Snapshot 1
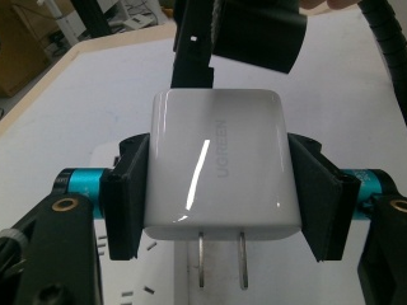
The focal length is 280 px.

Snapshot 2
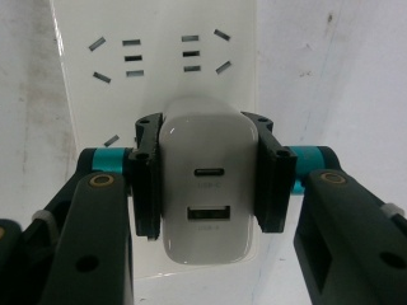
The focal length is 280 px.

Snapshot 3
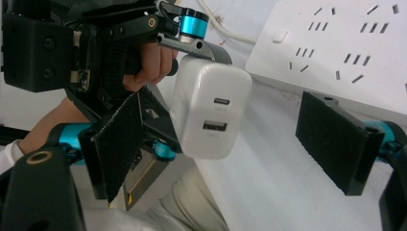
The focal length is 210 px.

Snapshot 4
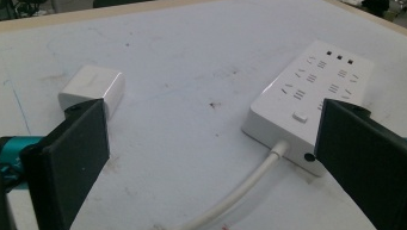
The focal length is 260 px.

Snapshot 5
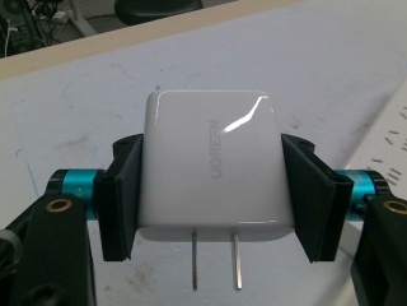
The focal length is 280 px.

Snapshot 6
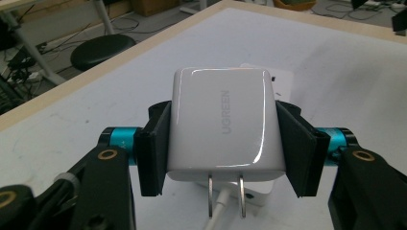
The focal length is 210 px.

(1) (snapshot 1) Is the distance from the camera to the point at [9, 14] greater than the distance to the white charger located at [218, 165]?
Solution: yes
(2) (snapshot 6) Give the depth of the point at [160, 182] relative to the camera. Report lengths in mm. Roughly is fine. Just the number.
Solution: 85
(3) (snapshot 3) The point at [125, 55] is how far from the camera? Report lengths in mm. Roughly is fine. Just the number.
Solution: 163
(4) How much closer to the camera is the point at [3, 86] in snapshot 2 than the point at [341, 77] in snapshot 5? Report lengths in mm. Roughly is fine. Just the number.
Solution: 213
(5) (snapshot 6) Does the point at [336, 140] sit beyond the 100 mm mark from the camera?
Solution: no
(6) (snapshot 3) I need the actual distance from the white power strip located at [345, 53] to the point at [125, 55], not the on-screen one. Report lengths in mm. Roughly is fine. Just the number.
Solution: 172
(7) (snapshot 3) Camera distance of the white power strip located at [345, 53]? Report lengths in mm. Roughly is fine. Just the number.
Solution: 161
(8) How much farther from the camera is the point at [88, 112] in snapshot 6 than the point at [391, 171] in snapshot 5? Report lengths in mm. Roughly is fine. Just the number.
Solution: 123
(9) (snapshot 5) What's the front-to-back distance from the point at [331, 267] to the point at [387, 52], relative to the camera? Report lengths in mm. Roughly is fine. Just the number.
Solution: 200
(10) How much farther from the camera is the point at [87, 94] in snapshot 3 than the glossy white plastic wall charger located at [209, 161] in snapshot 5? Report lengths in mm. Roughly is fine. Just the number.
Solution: 60
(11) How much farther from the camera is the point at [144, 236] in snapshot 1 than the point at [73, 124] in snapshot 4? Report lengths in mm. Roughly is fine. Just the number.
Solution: 116
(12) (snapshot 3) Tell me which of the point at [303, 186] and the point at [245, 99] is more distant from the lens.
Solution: point at [303, 186]
